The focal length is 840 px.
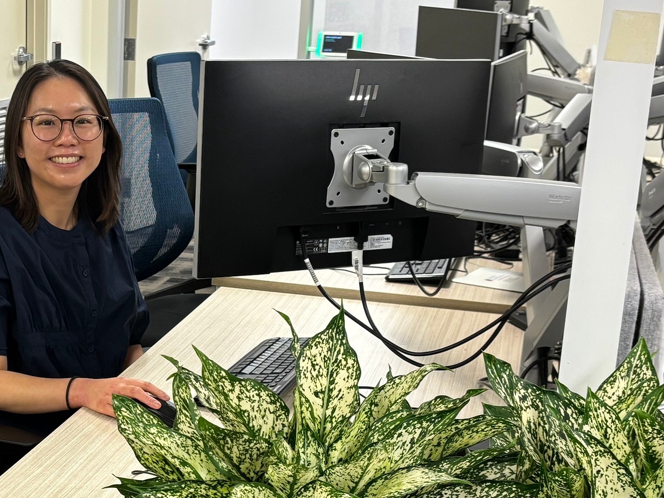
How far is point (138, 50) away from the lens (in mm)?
4643

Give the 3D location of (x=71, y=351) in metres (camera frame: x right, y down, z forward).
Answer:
(-0.49, 0.19, 1.55)

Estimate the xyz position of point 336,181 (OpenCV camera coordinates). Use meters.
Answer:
(0.01, -0.11, 1.37)

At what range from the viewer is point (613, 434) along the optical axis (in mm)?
654

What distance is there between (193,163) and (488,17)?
147 centimetres

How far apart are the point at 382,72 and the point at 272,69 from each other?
7.7 inches

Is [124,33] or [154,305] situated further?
[124,33]

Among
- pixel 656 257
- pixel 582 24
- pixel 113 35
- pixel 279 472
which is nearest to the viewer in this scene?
pixel 279 472

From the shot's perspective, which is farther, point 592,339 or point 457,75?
point 457,75

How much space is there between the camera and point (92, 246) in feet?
5.27

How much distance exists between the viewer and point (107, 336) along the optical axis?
1636 mm

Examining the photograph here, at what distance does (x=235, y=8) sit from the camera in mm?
6196

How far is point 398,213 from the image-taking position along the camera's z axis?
145cm

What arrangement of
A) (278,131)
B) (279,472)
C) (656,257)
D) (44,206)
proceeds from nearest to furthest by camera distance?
(279,472), (278,131), (44,206), (656,257)

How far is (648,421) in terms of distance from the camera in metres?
0.66

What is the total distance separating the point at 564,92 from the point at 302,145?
73.6 inches

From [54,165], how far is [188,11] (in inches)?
150

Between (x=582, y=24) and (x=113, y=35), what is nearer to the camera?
(x=113, y=35)

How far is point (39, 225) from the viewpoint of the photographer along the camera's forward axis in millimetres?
1519

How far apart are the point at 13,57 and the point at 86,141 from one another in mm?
2566

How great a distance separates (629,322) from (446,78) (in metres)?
0.52

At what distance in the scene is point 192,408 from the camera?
69 cm

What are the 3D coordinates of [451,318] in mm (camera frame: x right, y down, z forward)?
(269, 156, 1907)
